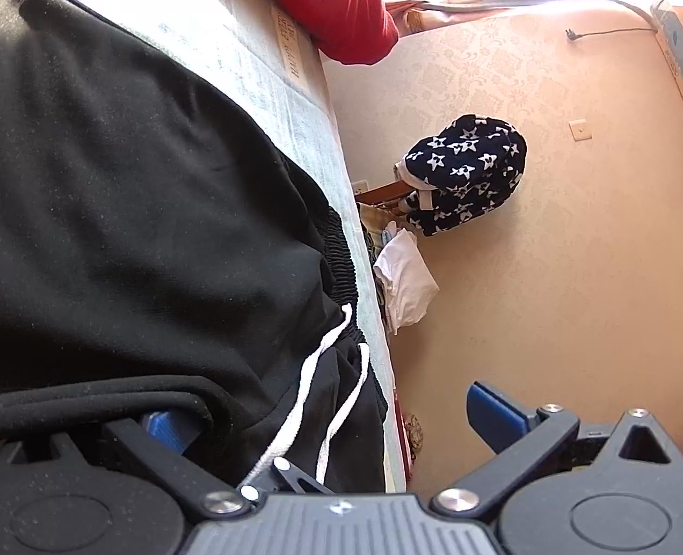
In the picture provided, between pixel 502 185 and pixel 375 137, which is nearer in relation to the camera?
pixel 502 185

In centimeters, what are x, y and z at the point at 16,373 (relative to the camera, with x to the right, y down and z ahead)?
(-10.5, 3.0, 9.5)

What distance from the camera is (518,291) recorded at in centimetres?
145.4

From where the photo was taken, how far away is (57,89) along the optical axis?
13.0cm

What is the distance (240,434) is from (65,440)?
11.7 cm

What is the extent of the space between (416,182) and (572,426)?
1.126 meters

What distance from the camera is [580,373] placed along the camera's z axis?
1373 millimetres

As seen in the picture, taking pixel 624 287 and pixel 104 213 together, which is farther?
pixel 624 287

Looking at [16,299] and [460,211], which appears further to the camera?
[460,211]

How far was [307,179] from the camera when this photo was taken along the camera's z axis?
363mm

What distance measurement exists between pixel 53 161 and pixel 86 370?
85 mm

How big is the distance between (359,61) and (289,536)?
0.842 m

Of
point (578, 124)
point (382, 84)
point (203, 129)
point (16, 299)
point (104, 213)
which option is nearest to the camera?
point (16, 299)

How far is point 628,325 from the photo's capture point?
129.8 centimetres

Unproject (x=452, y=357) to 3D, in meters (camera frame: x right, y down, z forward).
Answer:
(0.450, 0.320, 1.550)

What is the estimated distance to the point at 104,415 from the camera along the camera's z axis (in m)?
0.086

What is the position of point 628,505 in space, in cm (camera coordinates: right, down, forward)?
(4.8, 3.7, 4.5)

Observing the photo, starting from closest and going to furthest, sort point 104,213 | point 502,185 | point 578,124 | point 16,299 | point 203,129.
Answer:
point 16,299 < point 104,213 < point 203,129 < point 502,185 < point 578,124

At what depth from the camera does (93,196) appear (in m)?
0.143

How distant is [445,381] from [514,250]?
0.595 m

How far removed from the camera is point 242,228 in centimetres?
25.1

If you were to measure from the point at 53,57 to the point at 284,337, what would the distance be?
0.690 ft

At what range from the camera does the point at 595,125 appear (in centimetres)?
131.4
